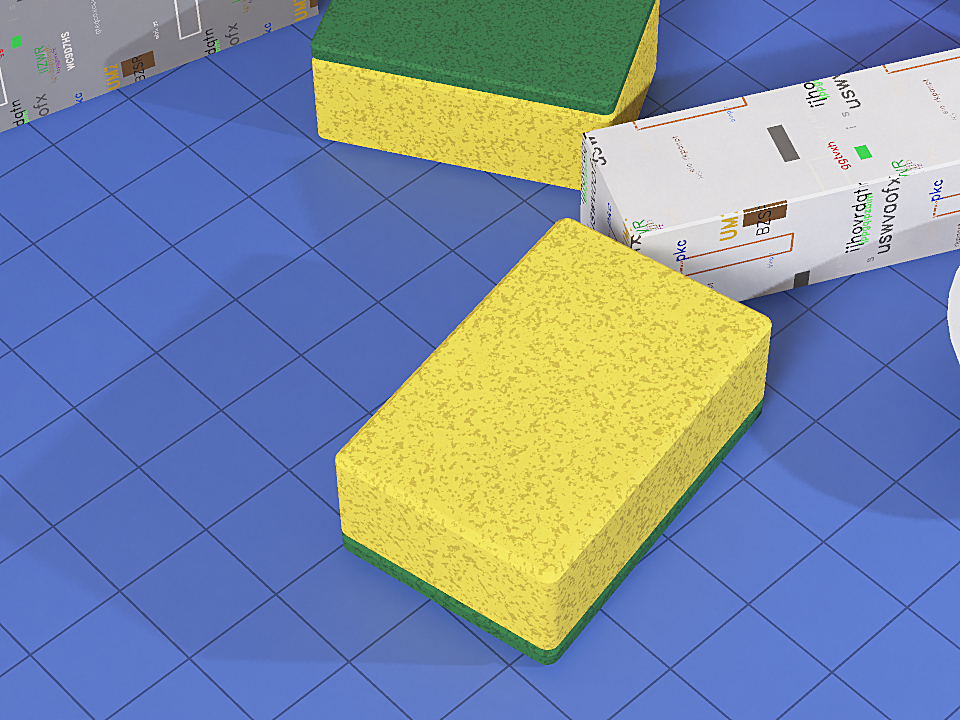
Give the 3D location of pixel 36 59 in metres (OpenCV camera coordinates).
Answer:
(-0.135, -0.091, 0.779)

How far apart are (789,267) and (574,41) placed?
93mm

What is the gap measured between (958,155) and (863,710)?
169 millimetres

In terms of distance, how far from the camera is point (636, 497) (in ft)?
2.155

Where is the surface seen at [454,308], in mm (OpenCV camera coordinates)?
(-7, -15, 743)

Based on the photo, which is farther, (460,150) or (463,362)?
(460,150)

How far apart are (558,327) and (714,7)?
183 millimetres

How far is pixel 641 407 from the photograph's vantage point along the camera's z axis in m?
0.668

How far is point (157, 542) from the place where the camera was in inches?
27.18

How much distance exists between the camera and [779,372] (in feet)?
2.382

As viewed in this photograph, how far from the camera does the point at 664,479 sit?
2.196 feet

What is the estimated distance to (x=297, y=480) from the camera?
70.3cm

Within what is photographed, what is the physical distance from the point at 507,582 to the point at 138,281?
0.561ft

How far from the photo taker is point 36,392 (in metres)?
0.725

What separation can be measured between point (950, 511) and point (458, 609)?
137mm

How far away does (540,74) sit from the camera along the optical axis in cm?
74.9

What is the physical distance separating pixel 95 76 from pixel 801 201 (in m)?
0.228

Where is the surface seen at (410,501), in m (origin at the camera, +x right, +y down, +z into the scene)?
(-0.018, 0.036, 0.650)

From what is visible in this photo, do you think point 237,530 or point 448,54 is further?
point 448,54

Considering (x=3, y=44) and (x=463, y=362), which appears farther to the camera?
(x=3, y=44)

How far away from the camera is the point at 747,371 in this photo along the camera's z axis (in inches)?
27.06
